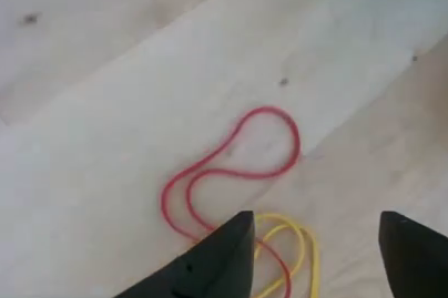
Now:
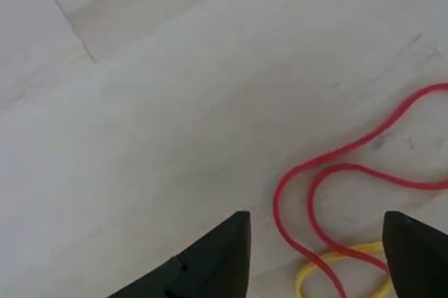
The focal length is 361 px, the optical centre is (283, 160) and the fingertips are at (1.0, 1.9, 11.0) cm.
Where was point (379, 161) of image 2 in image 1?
[231, 164]
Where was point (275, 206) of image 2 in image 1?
[163, 206]
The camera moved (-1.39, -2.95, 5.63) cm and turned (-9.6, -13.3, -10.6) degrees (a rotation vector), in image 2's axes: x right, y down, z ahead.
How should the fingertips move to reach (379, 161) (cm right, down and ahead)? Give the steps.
Match in image 1: (231, 164)
Lens distortion: small
Corrected for the turn = (231, 164) rotated by (9.6, 13.3, 10.6) degrees = (321, 101)
Parallax in y = 101 − 161 = -60 px
Pixels from centre = 101 − 160 = -59 px
Depth = (focal length × move down − pixels from centre × move ahead) / parallax = (361 × (-2.95) − (-59) × 5.63) / (-60) = (-1064.95 − (-332.17)) / (-60) = -732.78 / (-60) = 12.2 cm
Right of the camera = (x − centre x) × depth / focal length = (379 − 283) × 12.2 / 361 = 3.2 cm
Down from the camera = (y − centre y) × depth / focal length = (161 − 160) × 12.2 / 361 = 0.0 cm
From the fingertips = (right, down, depth) − fingertips = (3.2, 0.0, 12.2) − (1.0, 1.9, 11.0) = (2.2, -1.9, 1.2) cm
Between the fingers? no
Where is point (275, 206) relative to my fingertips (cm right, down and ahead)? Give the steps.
Match in image 1: (163, 206)
Lens distortion: small
Corrected for the turn = (163, 206) rotated by (9.6, 13.3, 10.6) degrees = (250, 130)
Parallax in y = 130 − 206 = -76 px
Pixels from centre = 130 − 160 = -30 px
Depth = (focal length × move down − pixels from centre × move ahead) / parallax = (361 × (-2.95) − (-30) × 5.63) / (-76) = (-1064.95 − (-168.9)) / (-76) = -896.05 / (-76) = 11.8 cm
Right of the camera = (x − centre x) × depth / focal length = (275 − 283) × 11.8 / 361 = -0.3 cm
Down from the camera = (y − centre y) × depth / focal length = (206 − 160) × 11.8 / 361 = 1.5 cm
From the fingertips = (right, down, depth) − fingertips = (-0.3, 1.5, 11.8) − (1.0, 1.9, 11.0) = (-1.3, -0.4, 0.8) cm
Between the fingers? maybe
